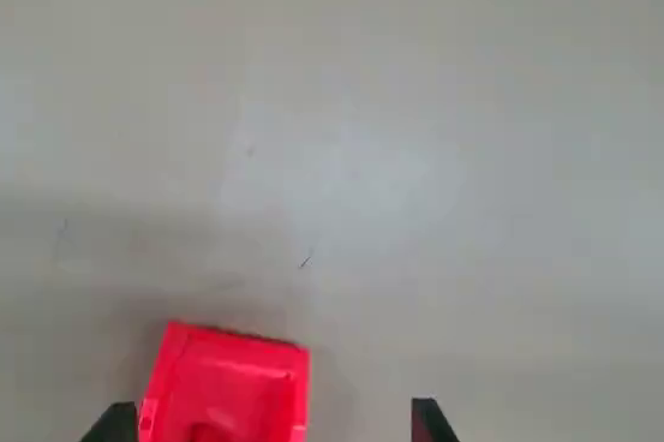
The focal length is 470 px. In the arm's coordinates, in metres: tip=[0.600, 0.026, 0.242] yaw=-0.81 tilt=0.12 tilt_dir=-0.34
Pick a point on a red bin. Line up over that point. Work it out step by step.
Red bin: pixel (279, 429)
Where the gripper would land: (264, 290)
Offset right in the picture ≈ 0.008 m
Offset up in the picture ≈ -0.102 m
Picture right, in the arm's axes = (cos(yaw), sin(yaw)) = (cos(-0.81), sin(-0.81)) = (0.689, -0.724)
Picture up, in the arm's axes = (-sin(yaw), cos(yaw)) = (0.724, 0.689)
Move = offset right × picture right + offset up × picture up = 0.008 × (0.689, -0.724) + (-0.102) × (0.724, 0.689) = (-0.068, -0.076) m
Target = tip + move = (0.600, 0.026) + (-0.068, -0.076) = (0.532, -0.050) m
Distance to move = √((-0.068)² + (-0.076)²) = 0.102 m
Lined up before moving (within 0.02 m)? 0.102 ≥ 0.02, so no
